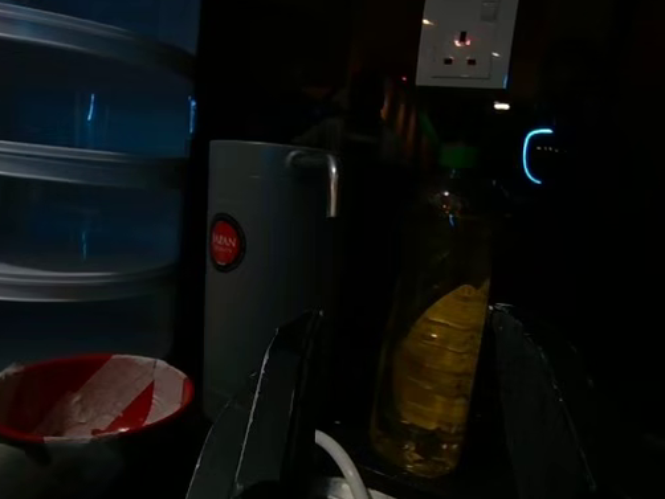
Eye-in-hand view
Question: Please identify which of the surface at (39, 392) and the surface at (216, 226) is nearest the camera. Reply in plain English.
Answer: Between the surface at (39, 392) and the surface at (216, 226), the one closer to the camera is the surface at (39, 392).

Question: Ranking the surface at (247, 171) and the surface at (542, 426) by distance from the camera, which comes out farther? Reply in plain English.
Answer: Between the surface at (247, 171) and the surface at (542, 426), the greater distance from the camera belongs to the surface at (247, 171).

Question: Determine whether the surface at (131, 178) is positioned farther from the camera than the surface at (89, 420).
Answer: yes

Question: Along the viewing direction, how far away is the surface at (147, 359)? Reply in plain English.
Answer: From the viewpoint of this photo, the surface at (147, 359) is 42.5 cm away.

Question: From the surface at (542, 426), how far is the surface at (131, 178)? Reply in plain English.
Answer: The distance of the surface at (542, 426) from the surface at (131, 178) is about 46.0 cm.

